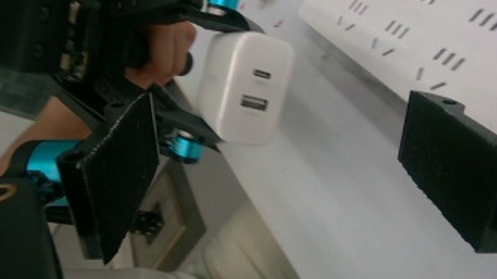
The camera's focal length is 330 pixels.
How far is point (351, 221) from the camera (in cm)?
21.5
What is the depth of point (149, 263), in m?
1.700
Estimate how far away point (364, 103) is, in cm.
23.6
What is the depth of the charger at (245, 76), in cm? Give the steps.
Actual size ~ 4.7 cm
Edge pixels: (228, 142), (257, 33)
Apparent size = sqrt((257 - 228)**2 + (142 - 33)**2) = 113 px
Depth = focal length * actual size / apparent size = 330 * 4.7 / 113 = 13.7 cm
